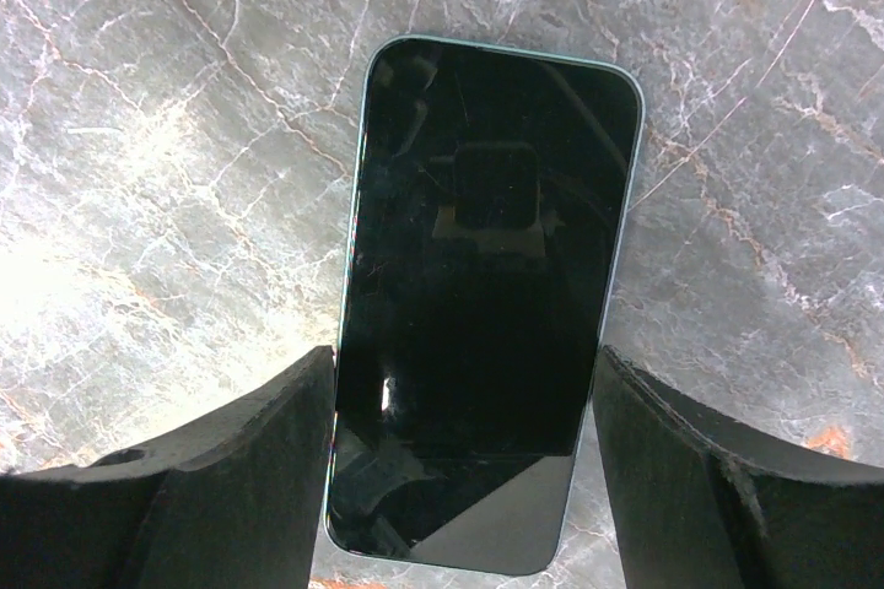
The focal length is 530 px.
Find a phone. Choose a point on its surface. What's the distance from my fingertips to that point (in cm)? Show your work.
Where the fingertips would meet: pixel (466, 356), depth ≈ 15.0 cm
Phone: pixel (502, 128), depth ≈ 13.8 cm
Ahead = object depth - fingertip depth = 13.8 - 15.0 = -1.2 cm
Right of the fingertips ≈ 0.9 cm
Down from the fingertips ≈ -6.0 cm
Distance = sqrt(ahead^2 + right^2 + down^2) = sqrt((-1.2)^2 + 0.9^2 + (-6.0)^2) = 6.2 cm
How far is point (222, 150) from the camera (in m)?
0.144
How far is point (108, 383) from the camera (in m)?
0.164
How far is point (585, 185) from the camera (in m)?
0.142
